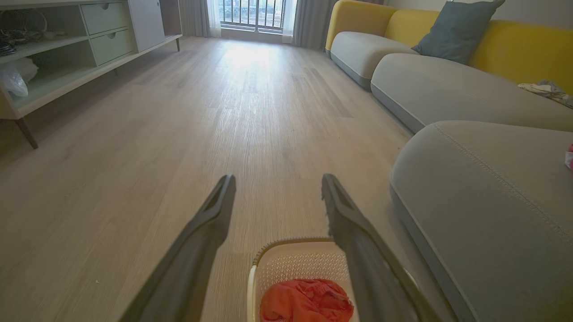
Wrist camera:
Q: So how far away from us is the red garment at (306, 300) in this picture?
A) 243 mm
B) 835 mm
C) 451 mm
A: C
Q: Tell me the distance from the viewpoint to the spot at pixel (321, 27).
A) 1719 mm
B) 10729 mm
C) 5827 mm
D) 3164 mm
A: D
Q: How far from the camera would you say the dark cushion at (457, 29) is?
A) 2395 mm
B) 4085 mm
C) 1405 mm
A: C
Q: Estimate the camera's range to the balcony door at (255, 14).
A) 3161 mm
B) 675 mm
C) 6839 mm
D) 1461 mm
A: A
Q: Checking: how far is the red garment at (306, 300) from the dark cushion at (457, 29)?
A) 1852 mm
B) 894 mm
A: A
